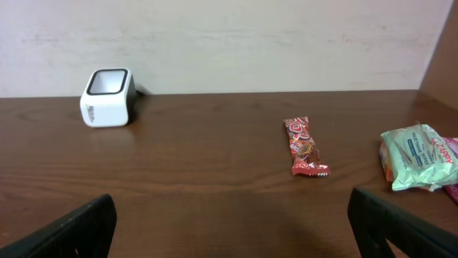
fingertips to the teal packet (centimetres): 32.8
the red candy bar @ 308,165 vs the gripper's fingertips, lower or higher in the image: higher
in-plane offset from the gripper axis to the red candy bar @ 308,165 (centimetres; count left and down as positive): -11.7, 11.9
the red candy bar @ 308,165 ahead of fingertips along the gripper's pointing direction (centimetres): 21.3
